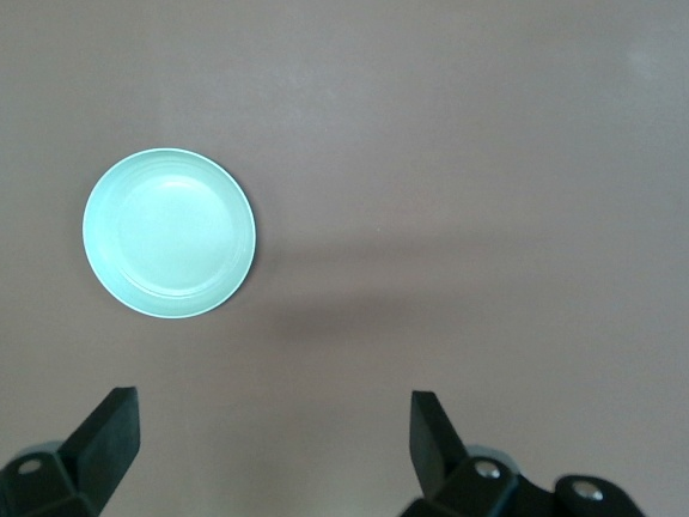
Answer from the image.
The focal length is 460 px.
Question: How far ahead along the tool axis is the blue plate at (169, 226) from the TCP?
Answer: Approx. 39.1cm

Question: Need to align with the blue plate: what's my horizontal and vertical correction?
Answer: 15.1cm to the left, 2.1cm up

